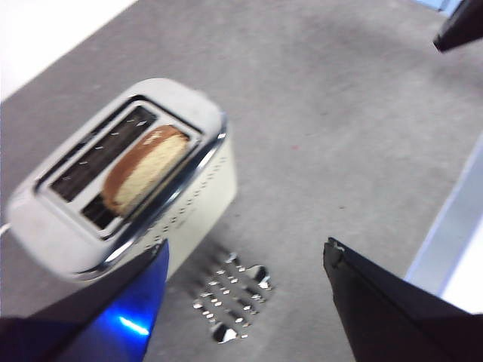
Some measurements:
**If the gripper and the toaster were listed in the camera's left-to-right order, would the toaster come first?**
yes

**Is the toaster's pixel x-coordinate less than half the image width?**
yes

